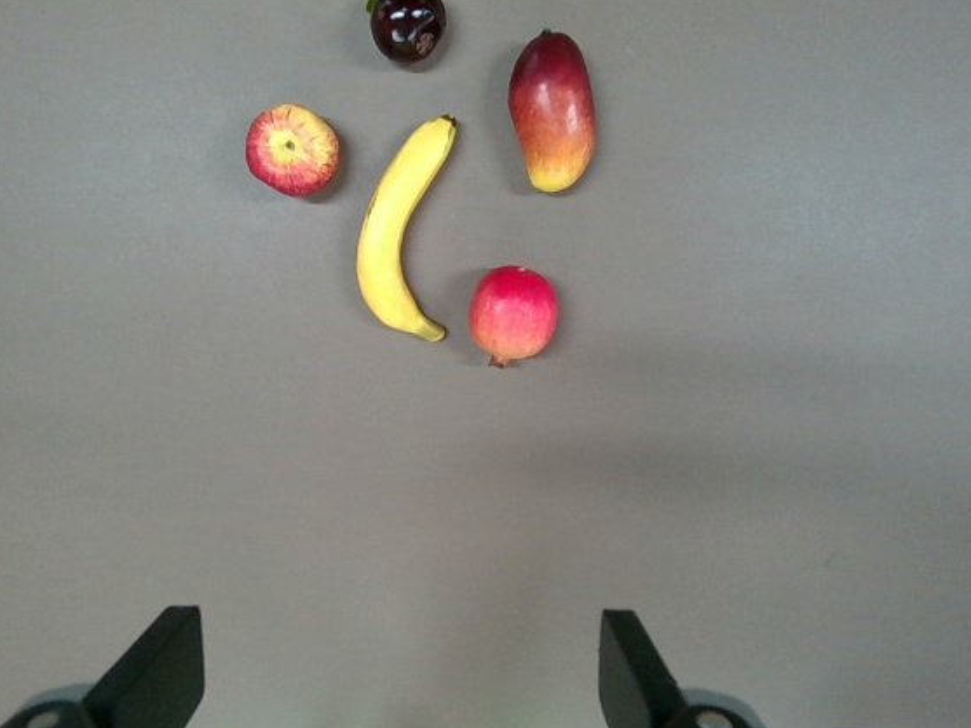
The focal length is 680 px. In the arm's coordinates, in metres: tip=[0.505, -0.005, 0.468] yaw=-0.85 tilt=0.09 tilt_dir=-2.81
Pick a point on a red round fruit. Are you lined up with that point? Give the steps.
Red round fruit: at (513, 310)
Going straight down, the gripper lands at: (448, 370)
Error right in the picture ≈ 0.055 m
Error up in the picture ≈ 0.058 m
Picture right, in the arm's axes = (cos(yaw), sin(yaw)) = (cos(-0.85), sin(-0.85)) = (0.660, -0.751)
Picture up, in the arm's axes = (-sin(yaw), cos(yaw)) = (0.751, 0.660)
Move = error right × picture right + error up × picture up = 0.055 × (0.660, -0.751) + 0.058 × (0.751, 0.660) = (0.080, -0.003) m
Goal = tip + move = (0.505, -0.005) + (0.080, -0.003) = (0.585, -0.008) m
Distance to move = √(0.080² + (-0.003)²) = 0.080 m
Lined up (within 0.02 m)? 0.080 ≥ 0.02, so no
